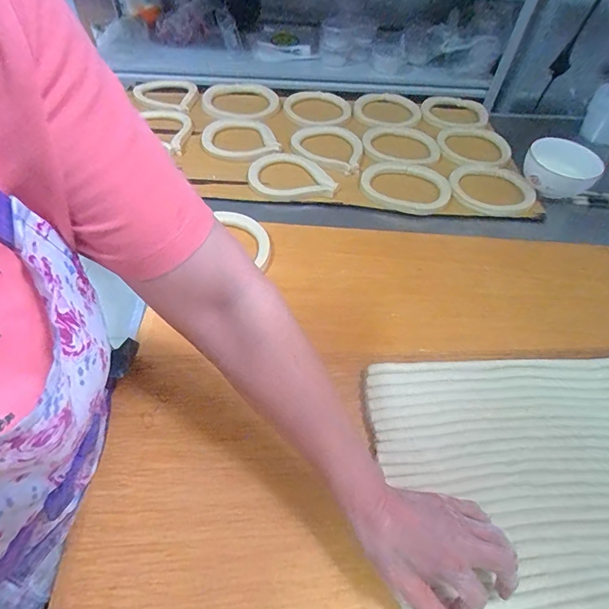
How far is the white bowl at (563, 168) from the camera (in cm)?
78.7
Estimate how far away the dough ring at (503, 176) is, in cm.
78.2
